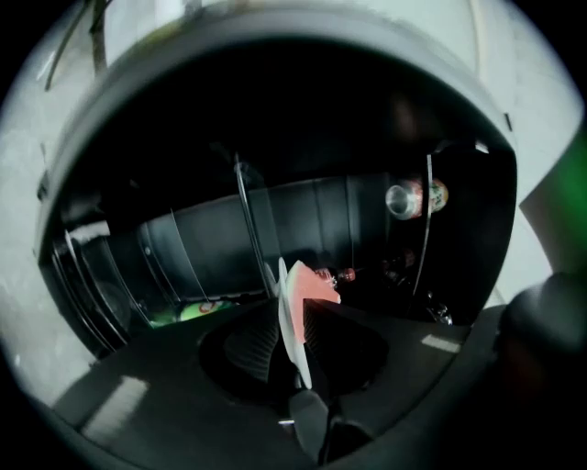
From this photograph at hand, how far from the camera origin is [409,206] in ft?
0.517

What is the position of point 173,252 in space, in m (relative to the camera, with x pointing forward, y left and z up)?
(0.295, 0.313, -0.053)

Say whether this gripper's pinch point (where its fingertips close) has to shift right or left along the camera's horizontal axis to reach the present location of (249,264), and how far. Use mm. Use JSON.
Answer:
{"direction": "left", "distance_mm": 116}

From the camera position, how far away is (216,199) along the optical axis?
0.284 meters

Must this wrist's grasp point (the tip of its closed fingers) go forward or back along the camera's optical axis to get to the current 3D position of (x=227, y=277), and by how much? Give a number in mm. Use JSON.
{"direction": "forward", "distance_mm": 221}

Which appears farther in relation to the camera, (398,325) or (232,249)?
(232,249)

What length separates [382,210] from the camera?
347 mm

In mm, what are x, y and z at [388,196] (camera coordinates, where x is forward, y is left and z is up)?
(191, -150, 57)

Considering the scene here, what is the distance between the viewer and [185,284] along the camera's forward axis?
32.6 cm

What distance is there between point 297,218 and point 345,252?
0.548 ft

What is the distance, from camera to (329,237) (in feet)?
1.161

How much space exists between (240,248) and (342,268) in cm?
28.2

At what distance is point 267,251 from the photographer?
335 mm

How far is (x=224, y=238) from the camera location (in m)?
0.305

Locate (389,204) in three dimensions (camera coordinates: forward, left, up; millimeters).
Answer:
(194, -153, 45)

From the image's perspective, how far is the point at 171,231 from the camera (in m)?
0.281

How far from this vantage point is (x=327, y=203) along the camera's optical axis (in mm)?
328

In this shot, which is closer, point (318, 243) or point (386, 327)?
point (386, 327)

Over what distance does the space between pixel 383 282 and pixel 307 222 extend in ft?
0.785

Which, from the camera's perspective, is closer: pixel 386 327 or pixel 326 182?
pixel 386 327

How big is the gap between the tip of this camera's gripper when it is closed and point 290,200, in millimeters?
243

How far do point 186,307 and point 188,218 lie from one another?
0.642ft

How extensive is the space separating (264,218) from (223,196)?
0.105 meters

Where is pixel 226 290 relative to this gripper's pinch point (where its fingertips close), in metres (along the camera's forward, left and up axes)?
(0.233, 0.194, -0.106)

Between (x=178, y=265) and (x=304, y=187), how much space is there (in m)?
0.387
